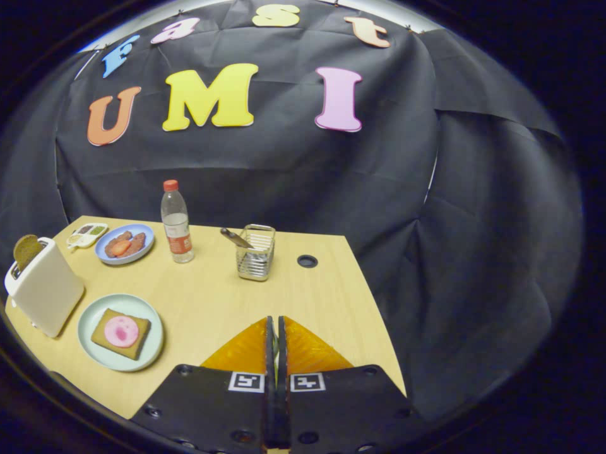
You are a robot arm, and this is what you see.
Let me know how far beyond the spot at (216, 302) the spot at (400, 100) sits along the viewing direction.

8.3 inches farther.

Could you tell me how far apart the spot at (216, 302) and the spot at (229, 102) really are?

It's about 28.6 inches.

Is it the spot at (352, 279) or the spot at (202, 121) that's farther from the camera?

The spot at (202, 121) is the more distant one.

Please report the distance between the lens and the spot at (229, 102).

That's 21.9 inches.

Need depth of the spot at (414, 341) from the camera.

I'd say 25.4 inches.

The spot at (143, 109) — depth?

Somewhere near 18.7 inches.

Can you estimate how far the spot at (400, 100) is from the spot at (143, 109)?

Somewhere around 40.4 inches.

